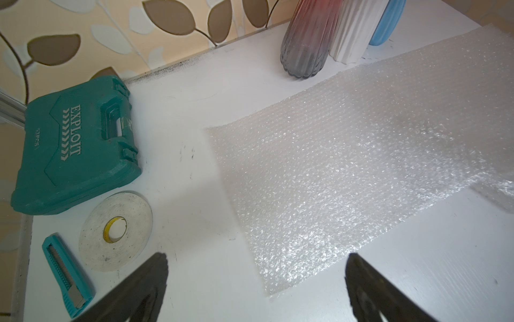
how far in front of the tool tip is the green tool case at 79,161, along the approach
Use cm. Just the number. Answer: 22.1
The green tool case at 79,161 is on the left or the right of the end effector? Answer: left
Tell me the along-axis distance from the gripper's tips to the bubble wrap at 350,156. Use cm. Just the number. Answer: 24.5
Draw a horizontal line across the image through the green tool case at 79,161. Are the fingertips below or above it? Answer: below
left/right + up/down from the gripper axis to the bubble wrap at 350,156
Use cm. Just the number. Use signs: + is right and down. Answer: [+18.1, +6.1]
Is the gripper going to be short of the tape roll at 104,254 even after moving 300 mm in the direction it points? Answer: no
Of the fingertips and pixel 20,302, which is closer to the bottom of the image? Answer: pixel 20,302
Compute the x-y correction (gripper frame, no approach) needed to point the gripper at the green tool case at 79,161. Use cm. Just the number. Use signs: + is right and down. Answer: [-31.5, +5.9]
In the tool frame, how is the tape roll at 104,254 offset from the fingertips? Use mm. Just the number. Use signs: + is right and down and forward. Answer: [-254, +179, +138]
